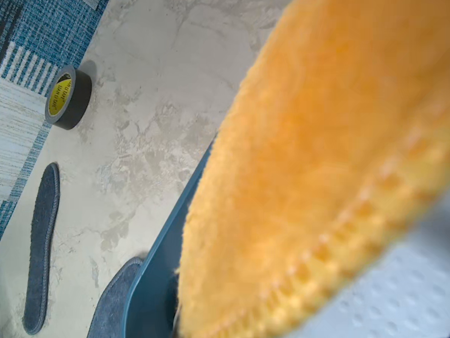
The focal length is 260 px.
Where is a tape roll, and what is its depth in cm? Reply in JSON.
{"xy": [68, 97], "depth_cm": 44.0}
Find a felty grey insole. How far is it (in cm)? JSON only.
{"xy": [48, 196], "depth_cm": 45.1}
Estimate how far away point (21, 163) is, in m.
0.603
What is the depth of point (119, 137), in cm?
37.3
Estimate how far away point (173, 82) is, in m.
0.327
